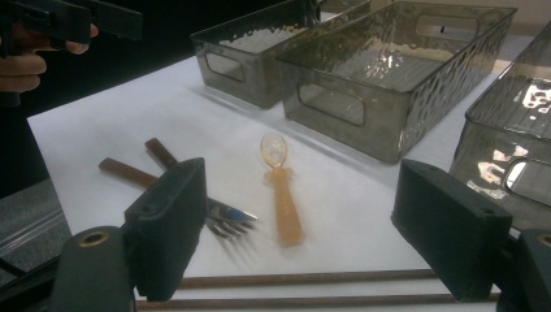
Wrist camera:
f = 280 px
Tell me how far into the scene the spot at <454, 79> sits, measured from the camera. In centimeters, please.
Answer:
Roughly 28.0 cm.
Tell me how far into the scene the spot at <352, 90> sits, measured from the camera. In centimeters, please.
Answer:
Roughly 24.9 cm.
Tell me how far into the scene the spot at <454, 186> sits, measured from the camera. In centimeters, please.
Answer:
Roughly 7.7 cm.
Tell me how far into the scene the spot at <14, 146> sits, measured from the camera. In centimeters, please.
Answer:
Roughly 110.3 cm.
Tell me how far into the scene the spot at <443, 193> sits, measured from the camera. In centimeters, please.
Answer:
Roughly 7.4 cm.
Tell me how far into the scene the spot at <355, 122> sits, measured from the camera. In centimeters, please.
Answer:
Roughly 27.2 cm.
